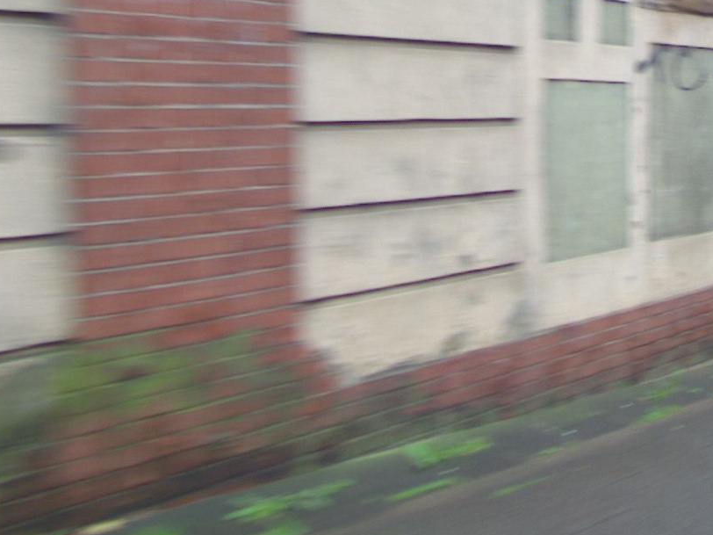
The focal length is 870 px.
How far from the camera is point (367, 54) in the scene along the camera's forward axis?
12.3 feet

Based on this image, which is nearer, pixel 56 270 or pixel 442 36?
pixel 56 270

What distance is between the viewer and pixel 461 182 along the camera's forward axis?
4163 millimetres

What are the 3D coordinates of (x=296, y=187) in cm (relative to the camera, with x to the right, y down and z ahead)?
(-24, -32, 361)

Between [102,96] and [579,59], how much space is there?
104 inches

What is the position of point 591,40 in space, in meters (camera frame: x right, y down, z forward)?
(1.31, -1.21, 4.66)

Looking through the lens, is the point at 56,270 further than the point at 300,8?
No

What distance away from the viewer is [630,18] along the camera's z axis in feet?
16.0

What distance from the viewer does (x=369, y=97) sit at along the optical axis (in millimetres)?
3791

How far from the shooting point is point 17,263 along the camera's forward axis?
120 inches

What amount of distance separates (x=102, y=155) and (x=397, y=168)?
1.33 meters

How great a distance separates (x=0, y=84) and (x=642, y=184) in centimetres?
356

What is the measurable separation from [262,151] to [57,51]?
833mm

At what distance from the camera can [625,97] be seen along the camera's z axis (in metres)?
4.92

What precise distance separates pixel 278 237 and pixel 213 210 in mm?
307

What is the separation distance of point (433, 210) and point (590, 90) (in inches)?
52.7

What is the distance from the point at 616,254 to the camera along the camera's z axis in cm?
498

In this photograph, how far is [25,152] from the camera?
9.87 ft

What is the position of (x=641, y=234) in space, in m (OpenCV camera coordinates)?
(1.71, -0.18, 5.10)

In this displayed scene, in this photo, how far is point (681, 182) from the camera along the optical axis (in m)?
5.35

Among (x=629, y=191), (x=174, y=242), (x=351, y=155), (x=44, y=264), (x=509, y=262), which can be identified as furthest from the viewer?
(x=629, y=191)

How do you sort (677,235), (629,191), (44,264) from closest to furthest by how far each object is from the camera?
(44,264) < (629,191) < (677,235)
